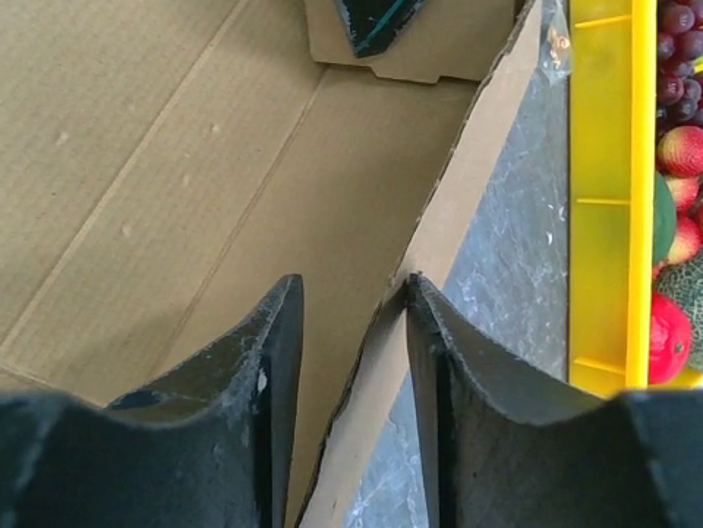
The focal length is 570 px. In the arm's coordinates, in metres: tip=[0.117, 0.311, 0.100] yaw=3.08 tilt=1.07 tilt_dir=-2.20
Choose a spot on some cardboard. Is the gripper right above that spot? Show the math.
Cardboard: at (128, 145)
Where the gripper would land: (186, 263)
Gap right in the picture ≈ -0.022 m
Gap up in the picture ≈ 0.042 m
Picture right, in the arm's axes = (cos(yaw), sin(yaw)) = (cos(3.08), sin(3.08)) = (-0.998, 0.062)
Picture up, in the arm's axes = (-sin(yaw), cos(yaw)) = (-0.062, -0.998)
Move = gap right × picture right + gap up × picture up = -0.022 × (-0.998, 0.062) + 0.042 × (-0.062, -0.998) = (0.019, -0.043) m
Target = tip + move = (0.117, 0.311) + (0.019, -0.043) = (0.136, 0.268) m
Distance to move = √(0.019² + (-0.043)²) = 0.047 m
Lined up (within 0.02 m)? 0.047 ≥ 0.02, so no
